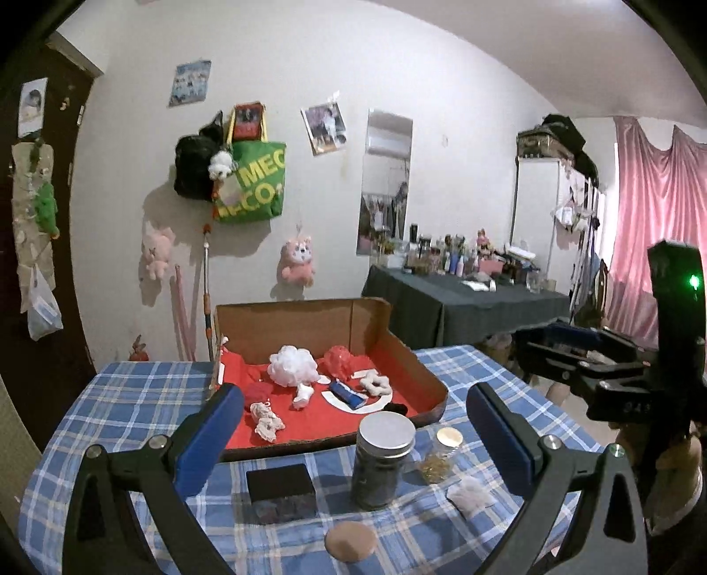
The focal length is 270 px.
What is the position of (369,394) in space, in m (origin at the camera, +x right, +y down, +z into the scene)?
(0.029, 0.164, 0.491)

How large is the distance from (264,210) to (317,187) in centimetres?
35.5

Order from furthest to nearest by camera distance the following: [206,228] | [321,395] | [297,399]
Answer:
1. [206,228]
2. [321,395]
3. [297,399]

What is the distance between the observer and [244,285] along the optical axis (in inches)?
53.39

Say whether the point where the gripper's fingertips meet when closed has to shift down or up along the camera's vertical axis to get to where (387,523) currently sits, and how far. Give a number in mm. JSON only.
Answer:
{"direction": "down", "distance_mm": 217}

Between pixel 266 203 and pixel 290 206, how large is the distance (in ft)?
0.774

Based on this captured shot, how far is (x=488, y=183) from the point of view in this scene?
1673 millimetres

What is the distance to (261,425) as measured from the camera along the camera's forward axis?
0.346 meters

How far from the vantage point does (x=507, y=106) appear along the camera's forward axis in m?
1.501

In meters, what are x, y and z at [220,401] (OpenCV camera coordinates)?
(-0.050, 0.035, 0.088)

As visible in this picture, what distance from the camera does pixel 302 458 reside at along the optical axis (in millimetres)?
320

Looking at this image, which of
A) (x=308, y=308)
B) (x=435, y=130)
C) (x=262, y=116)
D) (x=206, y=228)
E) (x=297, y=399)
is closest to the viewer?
(x=297, y=399)

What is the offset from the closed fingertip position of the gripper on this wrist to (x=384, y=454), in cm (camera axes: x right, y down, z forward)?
(2.8, 10.2, 9.4)

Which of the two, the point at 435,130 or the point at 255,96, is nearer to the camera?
the point at 255,96

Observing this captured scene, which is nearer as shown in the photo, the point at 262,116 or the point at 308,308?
the point at 308,308

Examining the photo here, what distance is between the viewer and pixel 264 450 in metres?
0.305

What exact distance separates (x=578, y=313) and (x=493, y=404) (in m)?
2.343

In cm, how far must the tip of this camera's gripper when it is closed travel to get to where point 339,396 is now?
36.9

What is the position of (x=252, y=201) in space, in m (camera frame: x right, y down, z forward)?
(-0.439, -0.459, 1.056)

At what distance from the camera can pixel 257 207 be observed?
1078 millimetres

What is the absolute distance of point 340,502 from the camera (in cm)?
27.1

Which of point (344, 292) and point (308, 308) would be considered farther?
point (344, 292)

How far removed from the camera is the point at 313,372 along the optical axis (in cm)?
48.1

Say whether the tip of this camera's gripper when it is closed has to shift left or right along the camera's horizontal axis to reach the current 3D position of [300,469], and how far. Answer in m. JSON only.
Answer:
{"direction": "left", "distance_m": 0.058}

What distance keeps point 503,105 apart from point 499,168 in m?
0.604

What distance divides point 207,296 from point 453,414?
1.148m

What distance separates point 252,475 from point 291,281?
1188 mm
